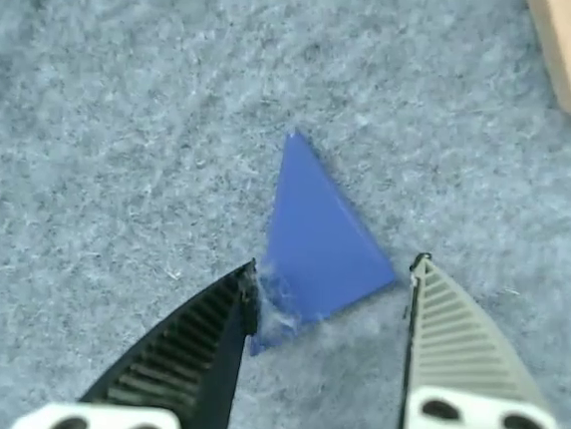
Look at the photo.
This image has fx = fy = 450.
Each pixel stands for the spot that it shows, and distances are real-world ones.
* **the spot at 66,255–the spot at 537,46 distance:** 13.5cm.
* **the spot at 46,301 depth estimate:** 14.0cm.
* **Euclidean the dark blue triangle at 316,245–the spot at 46,301:** 8.8cm.
* **depth to the spot at 136,37:** 10.9cm.
* **lens-to-dark blue triangle at 316,245 distance:** 11.6cm.
* **far object the spot at 537,46 vs the spot at 351,354:** The spot at 351,354.
